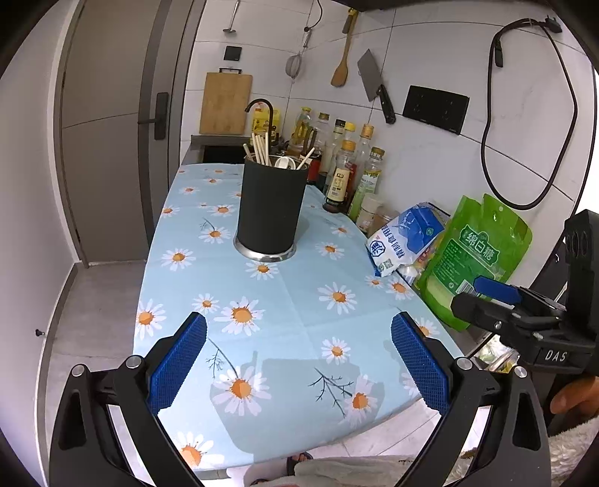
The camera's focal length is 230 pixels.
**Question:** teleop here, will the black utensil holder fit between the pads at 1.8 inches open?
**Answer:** no

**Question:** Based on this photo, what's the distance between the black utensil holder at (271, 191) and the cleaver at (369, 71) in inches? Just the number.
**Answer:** 21.6

